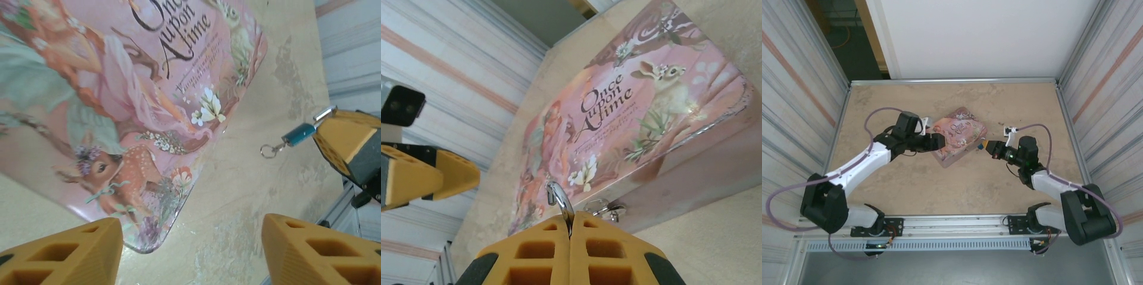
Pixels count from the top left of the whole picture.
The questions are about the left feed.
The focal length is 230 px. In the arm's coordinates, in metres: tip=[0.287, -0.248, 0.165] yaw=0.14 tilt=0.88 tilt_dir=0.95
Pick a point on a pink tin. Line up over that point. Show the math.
Pink tin: at (119, 89)
Going straight down, the gripper lands at: (123, 206)
Error right in the image ≈ -0.008 m
Error up in the image ≈ 0.073 m
Image right, in the arm's axes = (cos(yaw), sin(yaw)) = (cos(0.14), sin(0.14)) = (0.990, 0.140)
Image up, in the arm's axes = (-sin(yaw), cos(yaw)) = (-0.140, 0.990)
Move = error right × image right + error up × image up = -0.008 × (0.990, 0.140) + 0.073 × (-0.140, 0.990) = (-0.018, 0.071) m
Goal = tip + move = (0.287, -0.248) + (-0.018, 0.071) = (0.269, -0.177) m
Distance to move = √((-0.018)² + 0.071²) = 0.073 m
Lined up before the move (within 0.02 m)? 0.073 ≥ 0.02, so no
